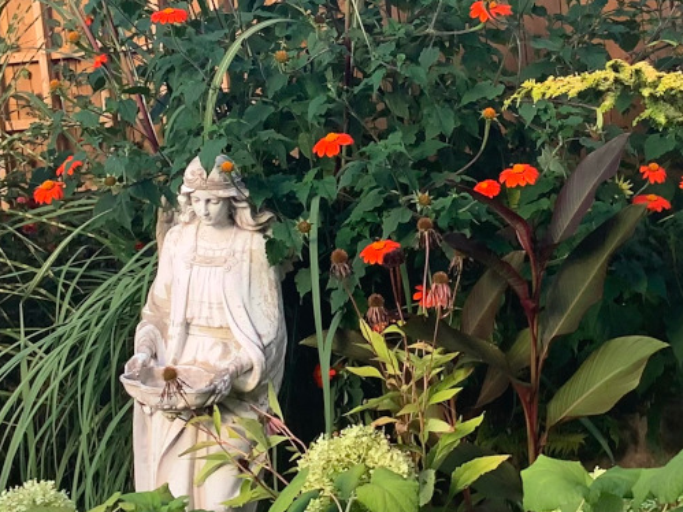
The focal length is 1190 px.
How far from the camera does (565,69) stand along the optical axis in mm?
3423

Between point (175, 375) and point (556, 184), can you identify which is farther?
point (556, 184)

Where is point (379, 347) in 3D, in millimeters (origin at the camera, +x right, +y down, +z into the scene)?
(75, 173, 2313)

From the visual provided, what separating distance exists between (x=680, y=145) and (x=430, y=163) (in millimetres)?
677

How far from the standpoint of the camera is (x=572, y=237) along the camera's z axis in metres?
2.88

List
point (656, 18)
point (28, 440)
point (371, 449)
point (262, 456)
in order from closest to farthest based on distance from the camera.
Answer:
point (371, 449) < point (262, 456) < point (28, 440) < point (656, 18)

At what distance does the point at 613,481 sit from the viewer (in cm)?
151

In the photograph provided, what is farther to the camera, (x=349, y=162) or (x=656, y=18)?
(x=656, y=18)

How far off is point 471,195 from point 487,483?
68 cm

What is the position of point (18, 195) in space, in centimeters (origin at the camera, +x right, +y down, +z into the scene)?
(-99, -19, 376)

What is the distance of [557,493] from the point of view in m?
1.42

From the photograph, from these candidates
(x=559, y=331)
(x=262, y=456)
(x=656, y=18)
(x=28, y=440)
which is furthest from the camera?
(x=656, y=18)

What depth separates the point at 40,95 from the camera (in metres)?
4.35

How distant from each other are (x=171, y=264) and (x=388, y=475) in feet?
3.67

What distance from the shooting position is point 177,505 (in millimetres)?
1632

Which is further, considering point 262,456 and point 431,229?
point 431,229

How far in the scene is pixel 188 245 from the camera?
257 cm

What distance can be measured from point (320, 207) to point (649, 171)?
2.70ft

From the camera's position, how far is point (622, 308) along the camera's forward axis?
3.08m

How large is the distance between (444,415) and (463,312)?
0.24 m

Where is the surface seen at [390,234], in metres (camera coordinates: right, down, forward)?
(0.12, -0.05, 2.78)

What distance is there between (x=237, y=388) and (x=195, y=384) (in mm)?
120

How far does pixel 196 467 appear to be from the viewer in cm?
247
